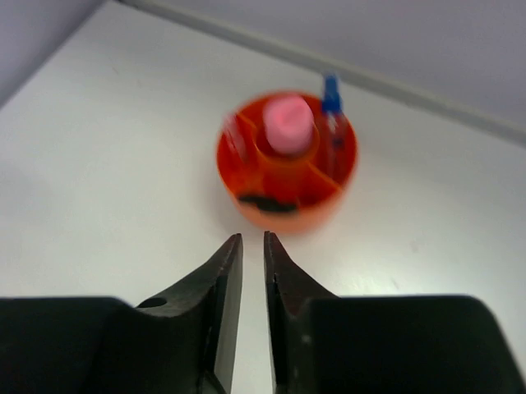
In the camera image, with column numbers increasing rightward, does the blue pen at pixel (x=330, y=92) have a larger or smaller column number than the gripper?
larger
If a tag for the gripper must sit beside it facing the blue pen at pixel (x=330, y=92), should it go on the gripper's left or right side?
right
